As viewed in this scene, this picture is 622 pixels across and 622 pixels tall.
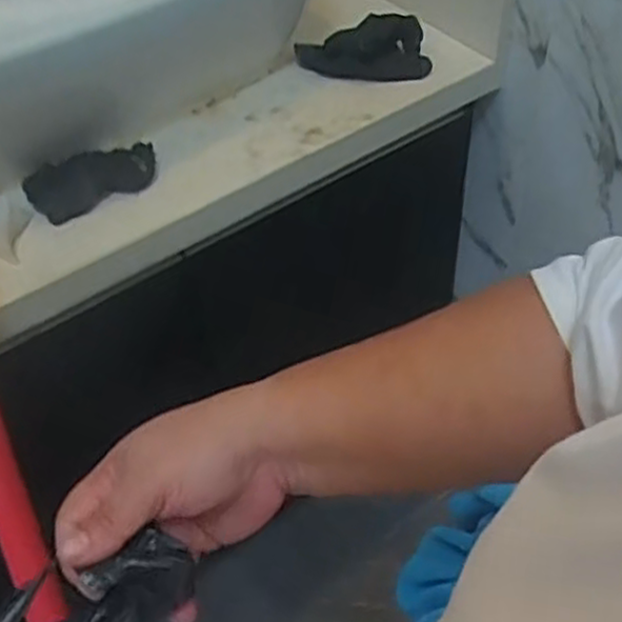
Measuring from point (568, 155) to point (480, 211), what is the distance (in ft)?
0.634

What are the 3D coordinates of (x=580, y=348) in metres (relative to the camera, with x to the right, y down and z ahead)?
(0.117, 0.016, 0.328)

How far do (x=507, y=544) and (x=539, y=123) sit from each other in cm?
64.7

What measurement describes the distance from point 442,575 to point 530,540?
337mm

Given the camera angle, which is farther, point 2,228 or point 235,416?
point 2,228

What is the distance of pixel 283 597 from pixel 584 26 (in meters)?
0.958

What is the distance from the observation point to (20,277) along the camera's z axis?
643 mm

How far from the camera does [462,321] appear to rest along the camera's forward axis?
1.188ft

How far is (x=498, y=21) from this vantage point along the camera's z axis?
0.789m

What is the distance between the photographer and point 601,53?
717mm

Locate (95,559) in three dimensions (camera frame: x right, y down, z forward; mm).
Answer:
(-90, 104, 337)

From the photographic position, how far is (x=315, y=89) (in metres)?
0.796

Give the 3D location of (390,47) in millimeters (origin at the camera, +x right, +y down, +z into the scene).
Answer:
(85, -278, 799)

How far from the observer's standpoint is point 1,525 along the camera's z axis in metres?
0.523

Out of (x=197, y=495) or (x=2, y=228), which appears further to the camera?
(x=2, y=228)

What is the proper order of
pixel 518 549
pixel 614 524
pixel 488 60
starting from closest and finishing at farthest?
1. pixel 614 524
2. pixel 518 549
3. pixel 488 60

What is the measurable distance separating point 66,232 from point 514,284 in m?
0.435

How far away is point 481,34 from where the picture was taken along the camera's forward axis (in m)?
0.819

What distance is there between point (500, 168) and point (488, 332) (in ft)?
2.008

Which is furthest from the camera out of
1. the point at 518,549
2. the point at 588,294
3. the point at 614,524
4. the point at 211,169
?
the point at 211,169

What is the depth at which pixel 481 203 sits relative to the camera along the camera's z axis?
986 millimetres

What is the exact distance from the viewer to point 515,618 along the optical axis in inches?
10.06
